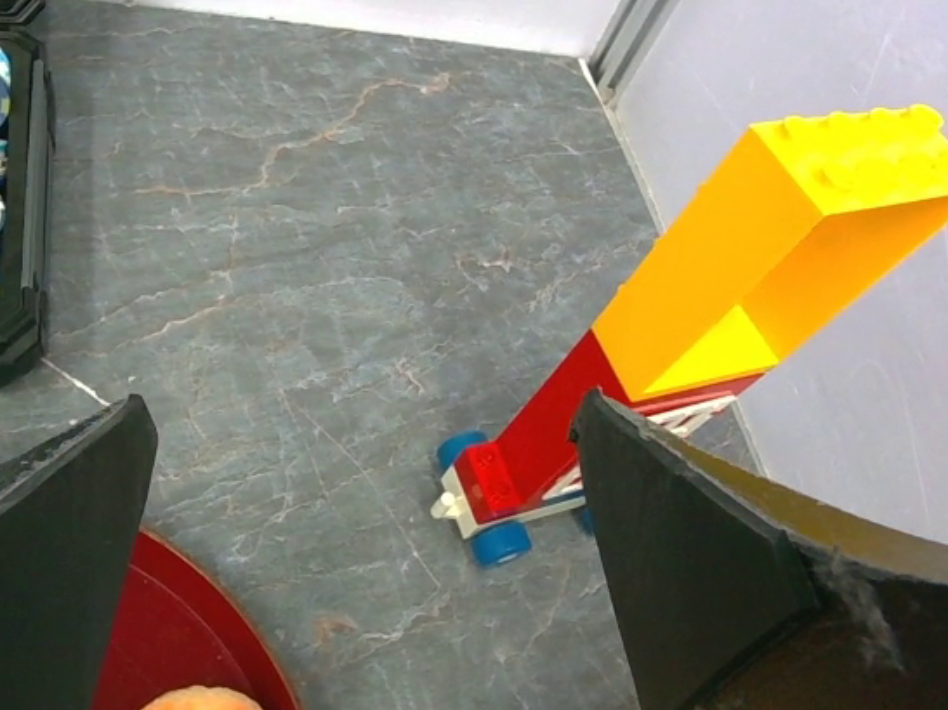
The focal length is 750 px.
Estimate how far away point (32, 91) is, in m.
0.401
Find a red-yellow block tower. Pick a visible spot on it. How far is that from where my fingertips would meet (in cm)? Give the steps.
Where the fingertips would meet: at (363, 413), depth ~ 15.0 cm
Red-yellow block tower: at (837, 188), depth ~ 18.3 cm
Ahead = object depth - fingertip depth = 18.3 - 15.0 = 3.3 cm
Right of the fingertips ~ 11.6 cm
Down from the fingertips ~ -5.1 cm
Total distance = sqrt(ahead**2 + right**2 + down**2) = sqrt(3.3**2 + 11.6**2 + (-5.1)**2) = 13.1 cm
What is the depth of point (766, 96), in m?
0.497
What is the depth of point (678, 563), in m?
0.102
